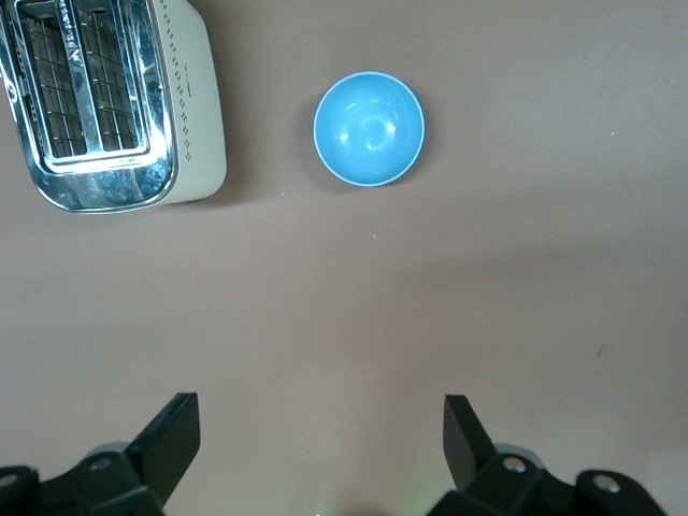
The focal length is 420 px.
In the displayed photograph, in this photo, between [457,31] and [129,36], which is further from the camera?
[457,31]

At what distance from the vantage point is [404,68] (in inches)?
21.37

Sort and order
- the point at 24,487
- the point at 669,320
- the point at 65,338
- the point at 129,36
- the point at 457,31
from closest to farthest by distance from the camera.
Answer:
the point at 24,487
the point at 129,36
the point at 457,31
the point at 669,320
the point at 65,338

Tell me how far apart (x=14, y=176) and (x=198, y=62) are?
1.107 ft

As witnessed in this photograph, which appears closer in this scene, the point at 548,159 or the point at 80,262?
the point at 548,159

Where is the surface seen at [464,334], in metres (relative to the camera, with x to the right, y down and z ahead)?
(0.170, 0.105, 0.603)

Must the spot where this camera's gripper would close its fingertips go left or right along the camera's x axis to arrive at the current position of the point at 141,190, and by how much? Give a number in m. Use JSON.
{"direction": "left", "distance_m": 0.193}

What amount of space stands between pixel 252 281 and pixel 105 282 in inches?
8.61

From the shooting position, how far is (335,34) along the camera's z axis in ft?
1.76

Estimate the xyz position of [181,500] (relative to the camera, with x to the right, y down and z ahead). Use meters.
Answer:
(-0.272, 0.389, 0.676)

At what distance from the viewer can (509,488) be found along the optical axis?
97 millimetres

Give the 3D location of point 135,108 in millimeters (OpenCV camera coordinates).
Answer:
(-204, -149, 398)

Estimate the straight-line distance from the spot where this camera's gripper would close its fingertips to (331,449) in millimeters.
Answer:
534

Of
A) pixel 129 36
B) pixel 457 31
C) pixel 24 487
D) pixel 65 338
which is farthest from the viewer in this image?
pixel 65 338

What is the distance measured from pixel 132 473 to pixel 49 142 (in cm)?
42.1

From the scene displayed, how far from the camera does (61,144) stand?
0.41 meters

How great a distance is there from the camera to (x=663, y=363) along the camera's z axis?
59.9 centimetres

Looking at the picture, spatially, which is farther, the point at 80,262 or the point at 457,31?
the point at 80,262

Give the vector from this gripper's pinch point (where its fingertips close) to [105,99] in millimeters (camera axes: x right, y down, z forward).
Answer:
(-230, -224, 246)

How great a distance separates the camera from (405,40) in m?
0.54

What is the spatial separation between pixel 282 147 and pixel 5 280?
1.509 feet

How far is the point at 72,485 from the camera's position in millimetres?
101

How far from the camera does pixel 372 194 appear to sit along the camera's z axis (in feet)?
1.88

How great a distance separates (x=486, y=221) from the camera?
0.57m

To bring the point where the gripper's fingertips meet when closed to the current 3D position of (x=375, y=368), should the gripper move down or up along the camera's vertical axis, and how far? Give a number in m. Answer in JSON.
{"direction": "down", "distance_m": 0.094}

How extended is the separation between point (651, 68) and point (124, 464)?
2.238 ft

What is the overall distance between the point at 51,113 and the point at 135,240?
8.62 inches
